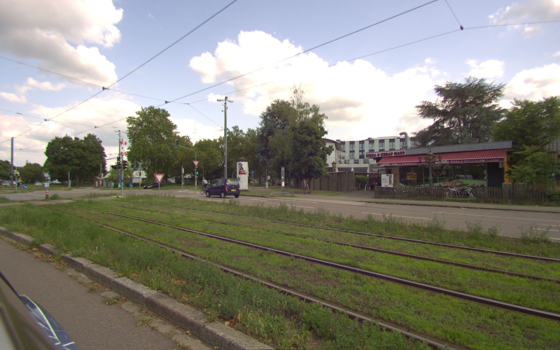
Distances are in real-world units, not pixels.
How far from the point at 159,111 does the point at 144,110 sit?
3521 mm

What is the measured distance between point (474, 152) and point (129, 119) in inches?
2542

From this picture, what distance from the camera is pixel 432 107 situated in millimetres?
51128

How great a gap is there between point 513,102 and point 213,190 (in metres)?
24.4

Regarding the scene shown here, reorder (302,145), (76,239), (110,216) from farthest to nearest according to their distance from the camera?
(302,145) → (110,216) → (76,239)

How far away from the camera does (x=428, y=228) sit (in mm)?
8078

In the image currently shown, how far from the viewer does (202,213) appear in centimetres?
1327

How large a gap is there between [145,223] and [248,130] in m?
63.8

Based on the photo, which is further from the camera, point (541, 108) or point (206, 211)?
point (541, 108)

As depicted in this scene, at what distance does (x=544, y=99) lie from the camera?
21.0 metres

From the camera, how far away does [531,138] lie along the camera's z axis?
64.5 ft

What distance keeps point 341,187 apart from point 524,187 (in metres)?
18.7

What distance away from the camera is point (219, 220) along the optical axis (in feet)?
35.4

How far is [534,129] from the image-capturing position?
20.1 metres

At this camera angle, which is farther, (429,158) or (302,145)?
(302,145)

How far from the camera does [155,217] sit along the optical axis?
11.9 m

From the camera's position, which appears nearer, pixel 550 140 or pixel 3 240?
pixel 3 240

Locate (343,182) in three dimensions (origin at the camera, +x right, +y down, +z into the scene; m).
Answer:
(8.02, 0.94, 34.55)

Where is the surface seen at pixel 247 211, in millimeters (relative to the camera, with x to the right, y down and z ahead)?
(-1246, 1631, 12887)

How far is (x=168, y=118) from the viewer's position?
66.9 m

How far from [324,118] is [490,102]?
31.6 metres

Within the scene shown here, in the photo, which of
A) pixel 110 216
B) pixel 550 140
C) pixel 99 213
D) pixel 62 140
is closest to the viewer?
pixel 110 216

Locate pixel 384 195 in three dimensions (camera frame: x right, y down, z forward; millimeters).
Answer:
(8878, 1737, 23721)
